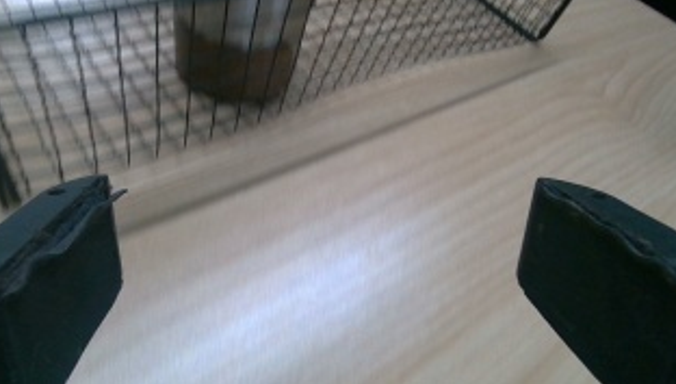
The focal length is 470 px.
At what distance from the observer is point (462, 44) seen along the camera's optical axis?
13.56 inches

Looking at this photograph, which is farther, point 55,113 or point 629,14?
point 629,14

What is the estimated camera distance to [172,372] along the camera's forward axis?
0.508 ft

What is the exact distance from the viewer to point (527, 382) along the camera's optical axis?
0.624 ft

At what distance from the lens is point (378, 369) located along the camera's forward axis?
0.176 meters

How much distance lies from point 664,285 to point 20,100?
24.5 cm

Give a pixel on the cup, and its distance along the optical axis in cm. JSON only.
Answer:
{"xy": [250, 16], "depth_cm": 20.7}

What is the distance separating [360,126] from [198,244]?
11.5 cm

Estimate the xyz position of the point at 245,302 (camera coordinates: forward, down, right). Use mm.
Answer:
(178, 43, -36)

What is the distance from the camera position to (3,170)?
0.547 feet

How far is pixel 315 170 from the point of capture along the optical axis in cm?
23.1

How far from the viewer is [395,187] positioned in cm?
23.8

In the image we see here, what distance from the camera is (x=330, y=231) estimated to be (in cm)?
21.1

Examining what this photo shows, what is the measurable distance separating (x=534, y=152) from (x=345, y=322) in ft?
0.546

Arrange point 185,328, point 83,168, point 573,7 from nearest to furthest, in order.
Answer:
point 185,328
point 83,168
point 573,7

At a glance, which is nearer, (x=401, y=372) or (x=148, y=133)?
(x=401, y=372)

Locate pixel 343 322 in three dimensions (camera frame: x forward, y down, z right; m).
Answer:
(0.184, 0.051, 0.002)
